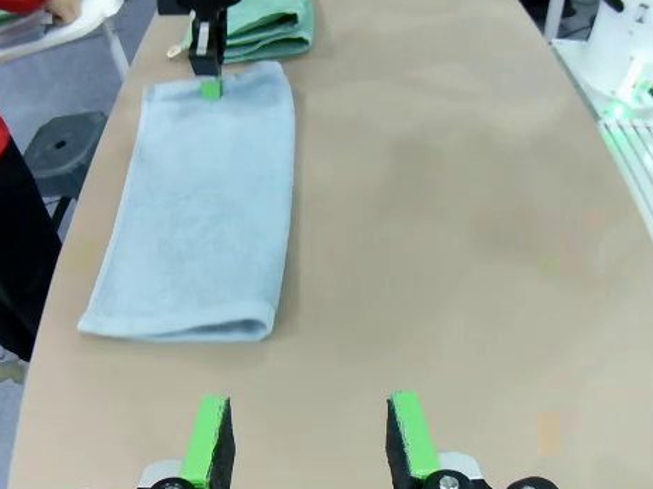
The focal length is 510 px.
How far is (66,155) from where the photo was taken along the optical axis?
129.0 centimetres

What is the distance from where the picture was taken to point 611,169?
49.5 centimetres

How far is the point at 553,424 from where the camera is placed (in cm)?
34.4

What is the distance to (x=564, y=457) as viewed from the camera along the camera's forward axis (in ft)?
1.075

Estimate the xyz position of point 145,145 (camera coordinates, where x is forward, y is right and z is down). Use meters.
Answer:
(0.567, -0.209, -0.118)

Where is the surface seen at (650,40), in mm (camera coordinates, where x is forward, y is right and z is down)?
(679, 533, -347)

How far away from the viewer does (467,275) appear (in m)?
0.430

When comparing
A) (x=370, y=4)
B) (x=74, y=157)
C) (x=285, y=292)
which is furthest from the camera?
(x=74, y=157)

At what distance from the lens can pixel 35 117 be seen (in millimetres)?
2193

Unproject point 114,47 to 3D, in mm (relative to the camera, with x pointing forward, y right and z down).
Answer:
(1152, -525, -507)

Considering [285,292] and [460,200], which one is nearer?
[285,292]

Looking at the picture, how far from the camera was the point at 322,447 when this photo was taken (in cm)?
35.0

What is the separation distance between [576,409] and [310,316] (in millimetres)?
227

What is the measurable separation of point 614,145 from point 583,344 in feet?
1.561

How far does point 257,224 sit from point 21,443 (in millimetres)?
294

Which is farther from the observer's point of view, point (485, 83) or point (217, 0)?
point (485, 83)

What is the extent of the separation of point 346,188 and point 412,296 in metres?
0.136

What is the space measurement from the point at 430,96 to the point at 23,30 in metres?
0.779

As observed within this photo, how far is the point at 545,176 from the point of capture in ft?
1.617

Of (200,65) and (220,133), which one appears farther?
(220,133)

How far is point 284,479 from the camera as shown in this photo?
0.337 metres

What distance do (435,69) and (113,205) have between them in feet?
1.368

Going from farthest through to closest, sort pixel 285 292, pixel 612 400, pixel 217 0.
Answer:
pixel 217 0 → pixel 285 292 → pixel 612 400
